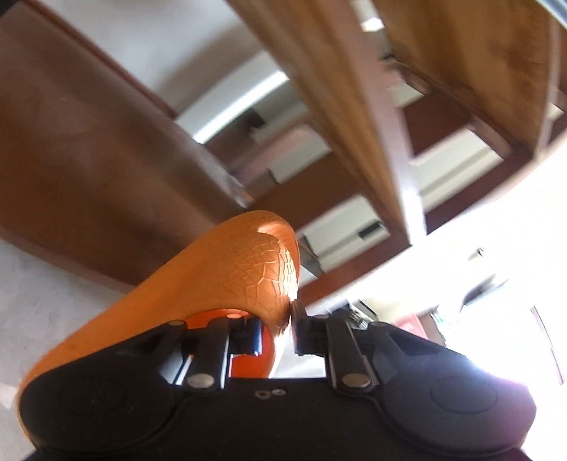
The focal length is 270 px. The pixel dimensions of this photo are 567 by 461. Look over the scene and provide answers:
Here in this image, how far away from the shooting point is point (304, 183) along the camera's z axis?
340 mm

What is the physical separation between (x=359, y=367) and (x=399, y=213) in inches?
6.17

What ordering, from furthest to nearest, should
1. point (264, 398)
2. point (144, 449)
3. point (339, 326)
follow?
1. point (339, 326)
2. point (264, 398)
3. point (144, 449)

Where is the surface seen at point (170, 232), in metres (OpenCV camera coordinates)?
(-0.096, -0.011, 0.222)

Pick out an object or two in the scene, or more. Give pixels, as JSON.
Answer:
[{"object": "slipper", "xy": [241, 270]}]

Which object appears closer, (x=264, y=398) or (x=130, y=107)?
(x=264, y=398)

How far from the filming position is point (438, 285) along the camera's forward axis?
1710mm

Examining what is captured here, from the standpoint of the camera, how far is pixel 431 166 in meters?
1.01

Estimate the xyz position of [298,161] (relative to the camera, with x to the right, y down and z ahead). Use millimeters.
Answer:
(94, -389, 1190)

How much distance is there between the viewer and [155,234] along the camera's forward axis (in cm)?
20.2

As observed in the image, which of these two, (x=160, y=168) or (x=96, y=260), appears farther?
(x=160, y=168)

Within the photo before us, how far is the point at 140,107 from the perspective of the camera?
0.27m

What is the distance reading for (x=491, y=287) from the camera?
2.01 meters

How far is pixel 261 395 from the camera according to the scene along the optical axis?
0.182ft

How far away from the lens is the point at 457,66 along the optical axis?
203 mm

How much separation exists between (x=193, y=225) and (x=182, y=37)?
314mm

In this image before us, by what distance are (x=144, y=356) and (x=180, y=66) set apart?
43.9cm

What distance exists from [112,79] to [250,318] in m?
0.34
